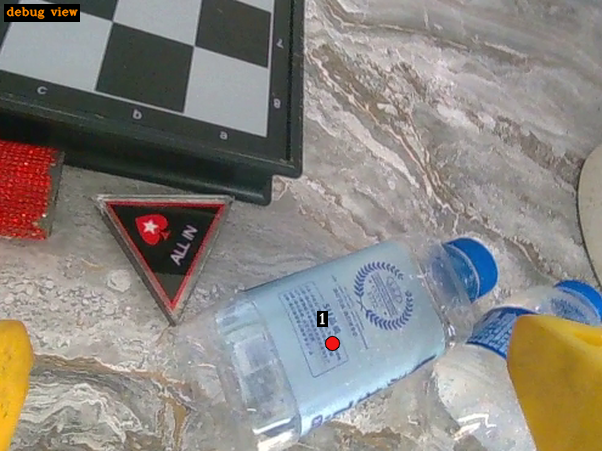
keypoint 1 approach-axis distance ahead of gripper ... 7 centimeters.
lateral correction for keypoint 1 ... Right.
